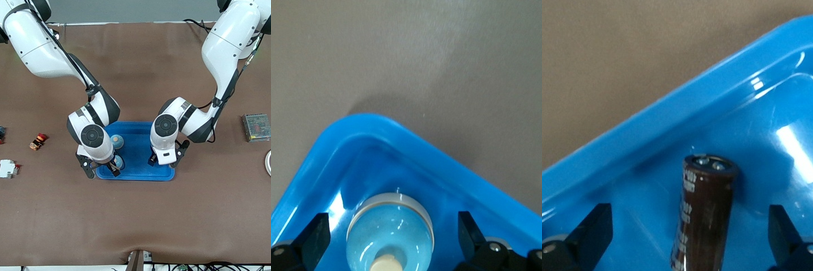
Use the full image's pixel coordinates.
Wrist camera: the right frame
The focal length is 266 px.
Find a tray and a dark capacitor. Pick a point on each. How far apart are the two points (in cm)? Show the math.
Tray: at (691, 99), depth ~ 11.6 cm
Dark capacitor: at (703, 218), depth ~ 12.6 cm
Gap in the image plane ~ 5.6 cm
Depth gap = 12.6 - 11.6 = 1.0 cm
Distance = sqrt(gap in the image plane**2 + depth gap**2) = sqrt(5.6**2 + 1.0**2) = 5.7 cm
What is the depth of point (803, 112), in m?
0.145
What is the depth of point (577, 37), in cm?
14.7
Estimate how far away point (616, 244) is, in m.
0.164
